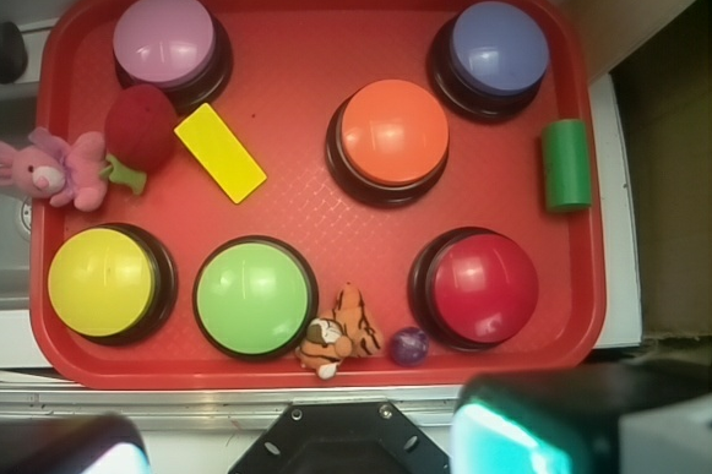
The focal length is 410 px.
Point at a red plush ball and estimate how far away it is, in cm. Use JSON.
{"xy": [140, 125], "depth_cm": 25.5}
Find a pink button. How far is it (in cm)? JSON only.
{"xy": [168, 42], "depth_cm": 26.1}
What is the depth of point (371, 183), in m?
0.275
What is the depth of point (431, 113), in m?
0.267
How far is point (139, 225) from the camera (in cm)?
28.9
